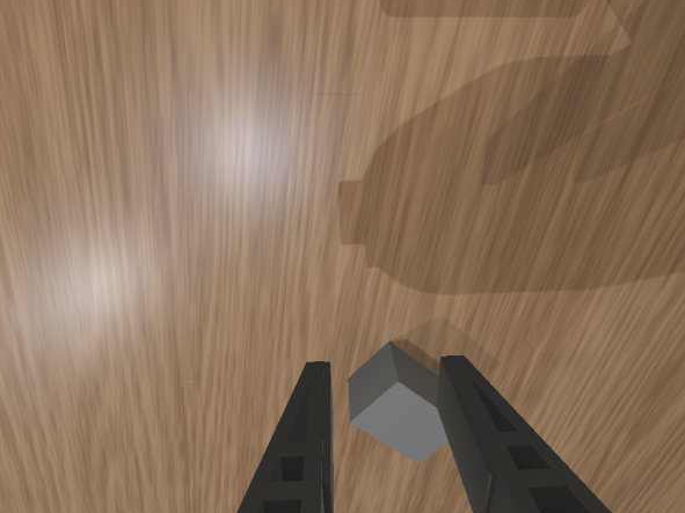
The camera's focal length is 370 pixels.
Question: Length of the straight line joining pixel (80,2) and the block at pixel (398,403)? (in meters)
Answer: Approximately 0.168 meters.

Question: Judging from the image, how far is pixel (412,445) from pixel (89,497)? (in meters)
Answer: Approximately 0.179 meters.

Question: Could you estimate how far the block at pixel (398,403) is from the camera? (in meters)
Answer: Approximately 0.145 meters.

